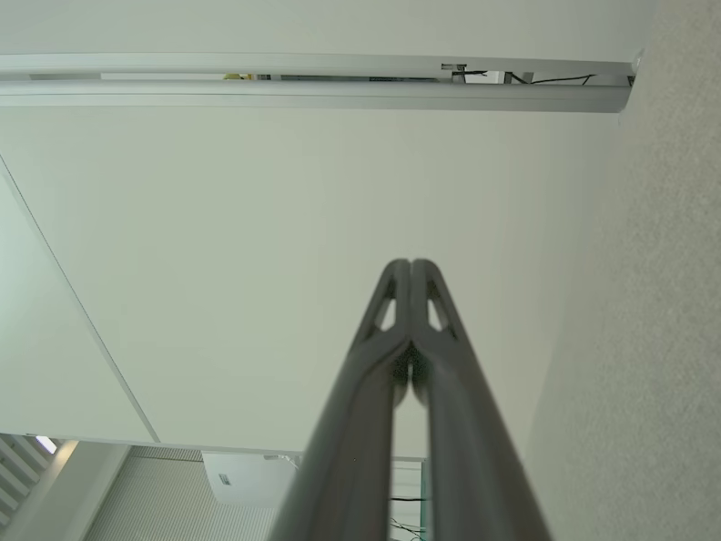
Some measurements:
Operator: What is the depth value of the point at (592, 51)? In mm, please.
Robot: Estimated at 557 mm.
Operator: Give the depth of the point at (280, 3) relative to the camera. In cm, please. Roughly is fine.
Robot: Around 61 cm.
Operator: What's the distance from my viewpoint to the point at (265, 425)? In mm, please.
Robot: Somewhere near 1248 mm.
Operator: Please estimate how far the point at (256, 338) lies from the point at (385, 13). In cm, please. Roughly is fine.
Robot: roughly 72 cm
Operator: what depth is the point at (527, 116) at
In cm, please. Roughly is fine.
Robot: I'd say 63 cm.
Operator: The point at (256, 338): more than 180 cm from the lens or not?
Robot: No
